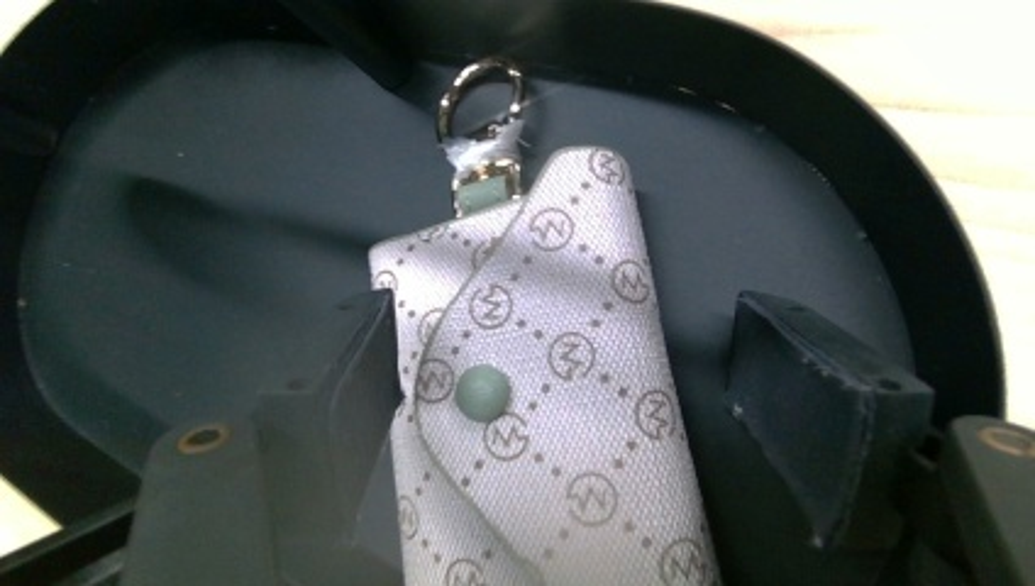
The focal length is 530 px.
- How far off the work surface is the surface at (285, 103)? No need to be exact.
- 0 centimetres
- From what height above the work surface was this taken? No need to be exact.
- 12 centimetres
